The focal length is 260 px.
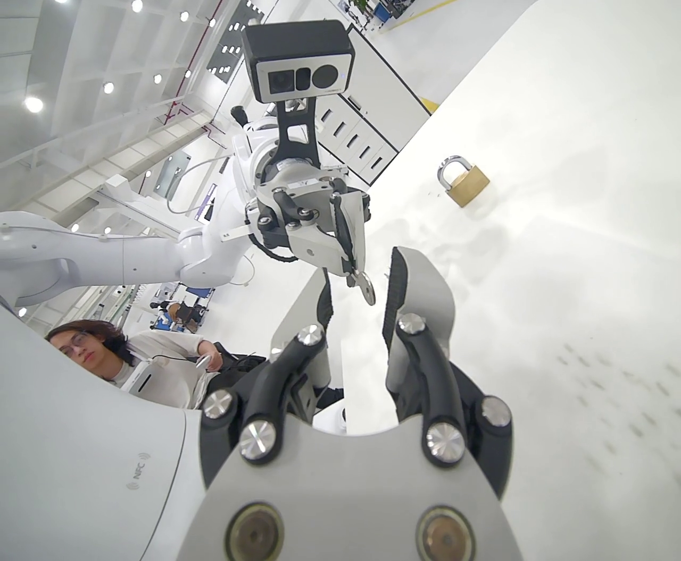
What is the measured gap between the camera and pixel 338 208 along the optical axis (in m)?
0.165

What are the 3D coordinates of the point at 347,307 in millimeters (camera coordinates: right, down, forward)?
(1, 64, 442)

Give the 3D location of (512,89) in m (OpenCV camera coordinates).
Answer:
(0.236, -0.263, 0.351)

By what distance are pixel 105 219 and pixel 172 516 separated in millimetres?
6224

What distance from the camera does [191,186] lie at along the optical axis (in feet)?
18.257

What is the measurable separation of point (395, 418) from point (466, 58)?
2.835 meters

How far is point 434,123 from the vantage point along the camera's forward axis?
49.2 centimetres

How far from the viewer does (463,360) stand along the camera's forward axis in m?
0.233

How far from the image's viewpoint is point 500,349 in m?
0.211

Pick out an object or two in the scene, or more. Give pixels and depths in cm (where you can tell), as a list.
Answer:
- key [365, 290]
- lock [463, 184]: 30.5 cm

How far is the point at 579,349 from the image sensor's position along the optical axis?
169 millimetres

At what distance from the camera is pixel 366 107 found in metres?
2.055

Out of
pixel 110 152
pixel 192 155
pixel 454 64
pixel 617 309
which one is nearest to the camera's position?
pixel 617 309

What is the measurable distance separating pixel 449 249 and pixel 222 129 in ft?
23.868

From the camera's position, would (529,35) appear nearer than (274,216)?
No

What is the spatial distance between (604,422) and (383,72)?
241.7 centimetres

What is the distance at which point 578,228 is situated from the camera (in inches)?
8.04

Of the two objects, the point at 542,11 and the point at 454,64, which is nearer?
the point at 542,11
